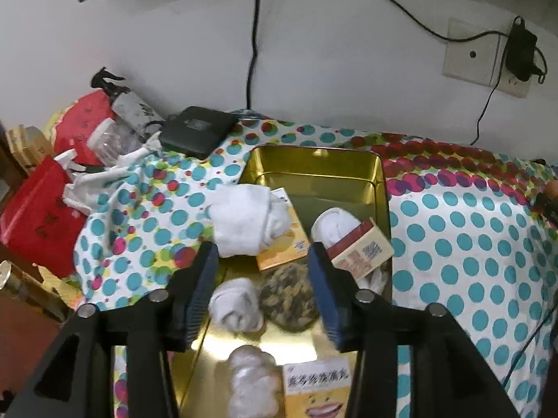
If I'm looking through this camera, how far away is the orange-yellow packet? I need it in millimeters.
Answer: 229
Planning a pinch grasp on the larger white sock roll: how wide is it? I need it in millimeters.
Answer: 66
Compute the depth of the red-and-cream carton in camera coordinates. I need it in millimeters.
Answer: 173
For the log: distance between the polka-dot cloth at x=470, y=225 and the spray bottle at x=130, y=101? I need it in millimeters.
Answer: 594
